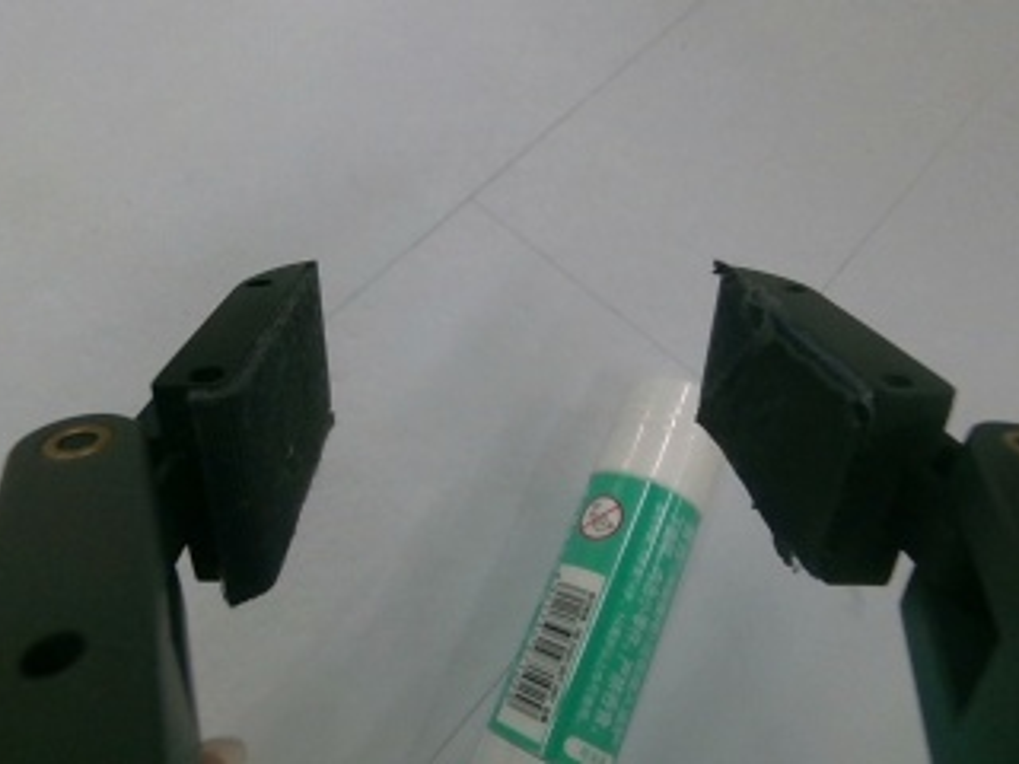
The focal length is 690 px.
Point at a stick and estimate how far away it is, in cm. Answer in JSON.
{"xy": [609, 580], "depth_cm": 13.5}
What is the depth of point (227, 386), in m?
0.08
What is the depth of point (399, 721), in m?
0.15
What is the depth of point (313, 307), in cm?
10.4
